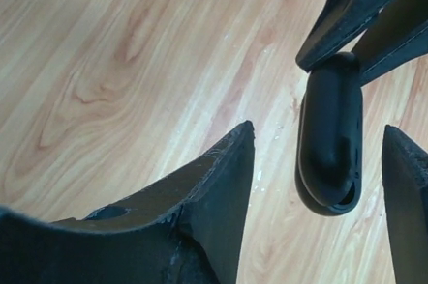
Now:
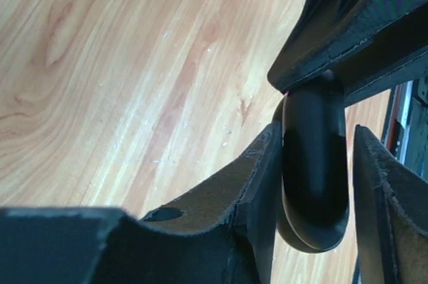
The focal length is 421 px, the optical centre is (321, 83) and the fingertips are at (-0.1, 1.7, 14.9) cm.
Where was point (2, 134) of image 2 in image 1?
[89, 115]
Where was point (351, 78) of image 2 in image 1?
[366, 57]
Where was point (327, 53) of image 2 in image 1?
[339, 32]
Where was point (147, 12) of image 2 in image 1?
[211, 16]
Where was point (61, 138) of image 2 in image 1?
[135, 122]
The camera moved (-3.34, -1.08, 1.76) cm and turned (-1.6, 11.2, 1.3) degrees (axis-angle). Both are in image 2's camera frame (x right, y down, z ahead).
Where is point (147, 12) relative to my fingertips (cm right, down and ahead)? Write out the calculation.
Same point in image 1: (211, 16)
Lens distortion: small
With the camera's turn undone = (211, 16) rotated by (1.6, -11.2, -1.3) degrees = (114, 2)
Parallax in x = 114 - 147 = -33 px
Pixels from centre = 114 - 321 = -207 px
Depth = (focal length * move right - pixels from centre * move ahead) / parallax = (421 * (-3.34) - (-207) * 1.76) / (-33) = (-1406.14 - (-364.32)) / (-33) = -1041.82 / (-33) = 31.6 cm
Right of the camera = (x - centre x) * depth / focal length = (147 - 321) * 31.6 / 421 = -13.1 cm
Down from the camera = (y - centre y) * depth / focal length = (12 - 83) * 31.6 / 421 = -5.3 cm
From the fingertips = (right, down, depth) - fingertips = (-13.1, -5.3, 31.6) - (-0.1, 1.7, 14.9) = (-13.0, -7.0, 16.7) cm
Between the fingers? no
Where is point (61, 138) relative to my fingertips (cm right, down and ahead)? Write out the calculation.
Same point in image 1: (135, 122)
Lens distortion: small
With the camera's turn undone = (135, 122) rotated by (1.6, -11.2, -1.3) degrees = (27, 120)
Parallax in x = 27 - 61 = -34 px
Pixels from centre = 27 - 321 = -294 px
Depth = (focal length * move right - pixels from centre * move ahead) / parallax = (421 * (-3.34) - (-294) * 1.76) / (-34) = (-1406.14 - (-517.44)) / (-34) = -888.7 / (-34) = 26.1 cm
Right of the camera ~ -16.3 cm
Down from the camera ~ 3.5 cm
From the fingertips = (right, down, depth) - fingertips = (-16.3, 3.5, 26.1) - (-0.1, 1.7, 14.9) = (-16.2, 1.8, 11.2) cm
Between the fingers? no
